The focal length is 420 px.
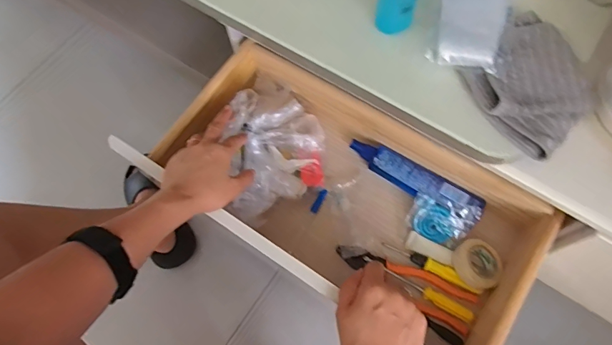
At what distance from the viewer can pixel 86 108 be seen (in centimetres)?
126.9

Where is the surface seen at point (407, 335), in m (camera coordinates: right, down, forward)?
(0.100, 0.160, 0.412)

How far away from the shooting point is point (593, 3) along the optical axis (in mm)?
517

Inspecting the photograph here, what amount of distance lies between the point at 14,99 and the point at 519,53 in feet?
3.657

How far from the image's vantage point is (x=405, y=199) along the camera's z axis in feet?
2.017

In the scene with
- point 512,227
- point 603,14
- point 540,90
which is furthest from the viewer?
point 512,227

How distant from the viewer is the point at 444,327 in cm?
55.8

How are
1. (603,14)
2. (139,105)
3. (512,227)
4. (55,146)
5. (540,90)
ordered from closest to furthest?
1. (540,90)
2. (603,14)
3. (512,227)
4. (55,146)
5. (139,105)

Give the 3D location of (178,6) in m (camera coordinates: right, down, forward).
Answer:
(-0.374, -0.485, 1.226)

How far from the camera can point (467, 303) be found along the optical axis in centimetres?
56.7

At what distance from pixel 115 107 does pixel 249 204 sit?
100.5cm

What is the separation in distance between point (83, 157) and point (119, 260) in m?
1.055

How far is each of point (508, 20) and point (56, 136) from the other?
1177mm

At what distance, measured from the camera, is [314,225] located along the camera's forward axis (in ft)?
1.997

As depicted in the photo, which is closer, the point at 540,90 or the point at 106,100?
the point at 540,90

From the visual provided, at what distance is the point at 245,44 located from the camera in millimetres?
643

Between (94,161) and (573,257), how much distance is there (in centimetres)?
129.8

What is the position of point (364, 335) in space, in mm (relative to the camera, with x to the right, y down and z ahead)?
(56, 156, 400)

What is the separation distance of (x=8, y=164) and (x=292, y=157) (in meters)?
0.957

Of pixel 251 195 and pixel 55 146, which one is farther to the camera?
pixel 55 146

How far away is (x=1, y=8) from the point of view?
126.3 centimetres

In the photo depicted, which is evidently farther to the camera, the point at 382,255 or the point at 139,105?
the point at 139,105

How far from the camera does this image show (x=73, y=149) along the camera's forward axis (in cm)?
125.6
